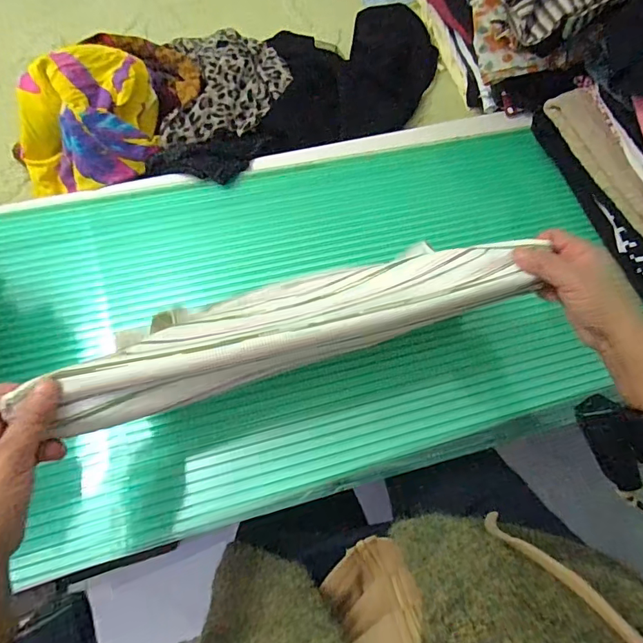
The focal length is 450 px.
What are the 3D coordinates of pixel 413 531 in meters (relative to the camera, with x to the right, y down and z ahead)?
(0.070, 0.149, 0.346)

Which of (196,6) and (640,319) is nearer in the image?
(640,319)

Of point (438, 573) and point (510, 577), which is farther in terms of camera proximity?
point (438, 573)

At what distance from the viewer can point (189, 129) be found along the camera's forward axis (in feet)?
2.033

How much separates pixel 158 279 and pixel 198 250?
0.064 metres

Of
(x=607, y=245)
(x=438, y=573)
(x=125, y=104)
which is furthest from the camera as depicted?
(x=125, y=104)

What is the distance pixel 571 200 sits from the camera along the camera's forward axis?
567 mm

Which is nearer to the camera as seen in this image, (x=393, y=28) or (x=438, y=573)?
(x=438, y=573)

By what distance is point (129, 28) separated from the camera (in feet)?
2.506

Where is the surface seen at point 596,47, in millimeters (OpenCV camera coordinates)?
(350, -349, 492)

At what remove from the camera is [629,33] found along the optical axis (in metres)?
0.447

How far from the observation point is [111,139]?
1.972 ft

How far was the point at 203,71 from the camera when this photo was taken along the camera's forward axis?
62.9 cm

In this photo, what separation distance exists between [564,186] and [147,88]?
605 mm

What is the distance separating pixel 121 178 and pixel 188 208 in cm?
10.3

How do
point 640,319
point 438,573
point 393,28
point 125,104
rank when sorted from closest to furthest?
1. point 438,573
2. point 640,319
3. point 125,104
4. point 393,28

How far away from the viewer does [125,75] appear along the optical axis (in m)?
0.609

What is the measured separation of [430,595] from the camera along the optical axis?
259 millimetres

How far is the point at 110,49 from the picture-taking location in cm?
60.9

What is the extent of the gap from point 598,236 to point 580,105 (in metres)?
0.172

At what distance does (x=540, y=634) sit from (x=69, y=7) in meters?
1.027

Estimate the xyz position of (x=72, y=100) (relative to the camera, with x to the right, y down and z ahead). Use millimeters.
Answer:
(-305, -279, 571)

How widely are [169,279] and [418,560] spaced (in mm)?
478
